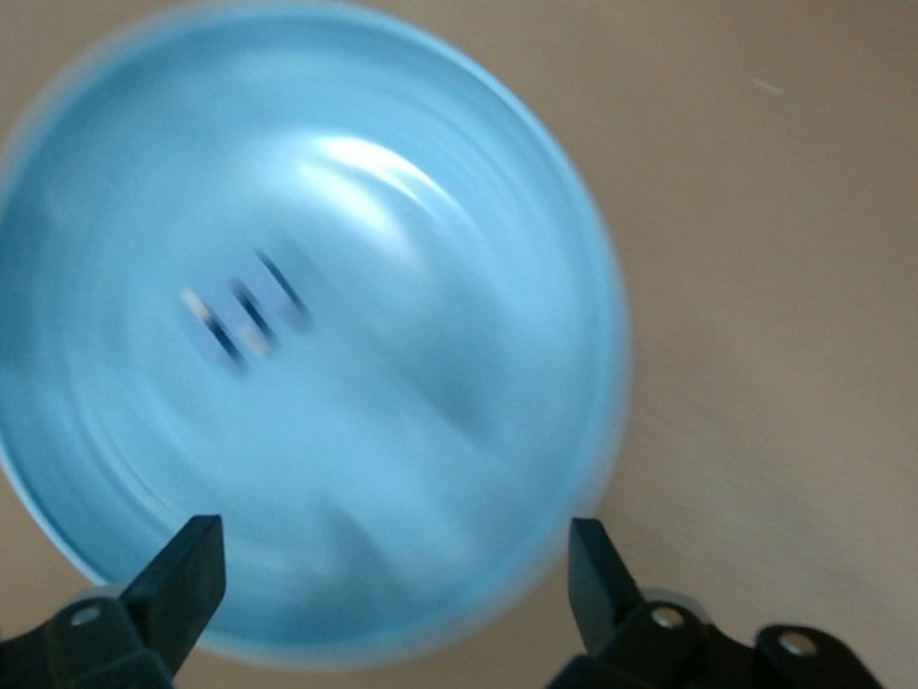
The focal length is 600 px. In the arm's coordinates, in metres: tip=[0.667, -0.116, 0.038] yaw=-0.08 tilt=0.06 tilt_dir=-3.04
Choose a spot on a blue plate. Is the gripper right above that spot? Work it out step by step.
Blue plate: at (294, 290)
Going straight down, the gripper lands at: (408, 504)
Offset right in the image: about -0.036 m
Offset up in the image: about 0.071 m
Image right, in the arm's axes = (cos(yaw), sin(yaw)) = (cos(-0.08), sin(-0.08)) = (0.997, -0.080)
Image up, in the arm's axes = (-sin(yaw), cos(yaw)) = (0.080, 0.997)
Move = offset right * image right + offset up * image up = -0.036 * (0.997, -0.080) + 0.071 * (0.080, 0.997) = (-0.030, 0.074) m
Goal = tip + move = (0.667, -0.116) + (-0.030, 0.074) = (0.637, -0.042) m
Distance to move = sqrt((-0.030)^2 + 0.074^2) = 0.080 m
Lined up (within 0.02 m)? 0.080 >= 0.02, so no
